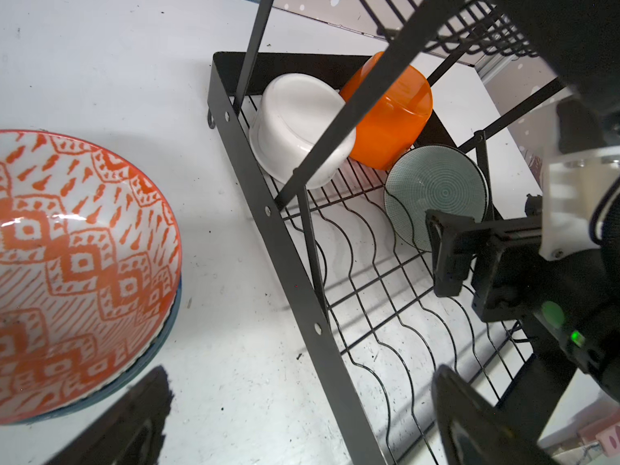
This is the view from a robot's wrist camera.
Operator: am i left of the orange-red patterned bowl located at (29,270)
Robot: No
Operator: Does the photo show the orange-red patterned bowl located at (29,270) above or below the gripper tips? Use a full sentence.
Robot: The orange-red patterned bowl located at (29,270) appears above the gripper tips in the photo.
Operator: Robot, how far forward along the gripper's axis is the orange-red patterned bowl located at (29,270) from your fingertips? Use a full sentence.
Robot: The forward distance from the fingertips along the gripper's axis to the orange-red patterned bowl located at (29,270) is 6.2 centimeters.
